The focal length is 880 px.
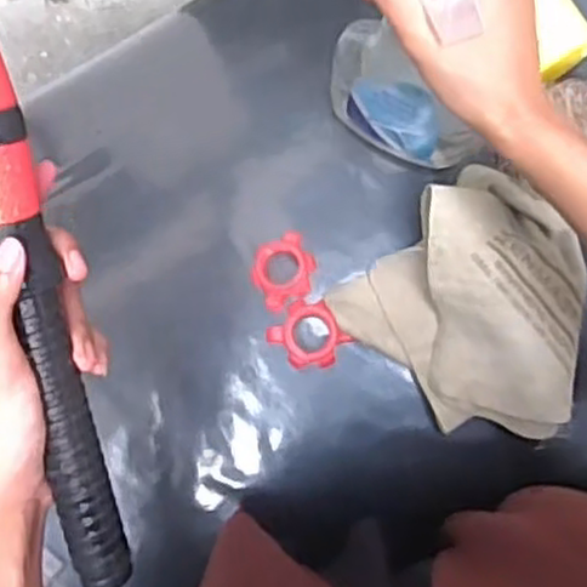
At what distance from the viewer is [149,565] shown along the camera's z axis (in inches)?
22.30

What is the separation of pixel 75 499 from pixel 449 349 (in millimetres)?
250

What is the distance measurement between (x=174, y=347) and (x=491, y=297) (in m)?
0.219

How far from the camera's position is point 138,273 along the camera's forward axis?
60.1 cm

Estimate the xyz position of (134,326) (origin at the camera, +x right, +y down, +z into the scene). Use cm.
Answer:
(-10.4, 2.0, 59.2)

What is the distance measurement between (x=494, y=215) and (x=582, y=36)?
17.7 cm

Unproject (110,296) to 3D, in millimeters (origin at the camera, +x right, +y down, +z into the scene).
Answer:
(-120, 0, 589)

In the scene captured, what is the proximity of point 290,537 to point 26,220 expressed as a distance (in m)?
0.283

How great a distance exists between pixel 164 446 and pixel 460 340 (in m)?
0.199

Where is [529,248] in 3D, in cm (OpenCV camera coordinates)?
(13.9, -2.8, 51.3)

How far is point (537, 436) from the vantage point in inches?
20.83

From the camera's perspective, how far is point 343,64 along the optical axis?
0.517m

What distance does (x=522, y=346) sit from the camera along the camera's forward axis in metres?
0.509

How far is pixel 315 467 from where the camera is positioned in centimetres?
54.9

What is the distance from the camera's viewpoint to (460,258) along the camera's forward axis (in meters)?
0.502

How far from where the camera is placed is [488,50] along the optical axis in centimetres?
38.9

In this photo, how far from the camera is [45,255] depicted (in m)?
0.349
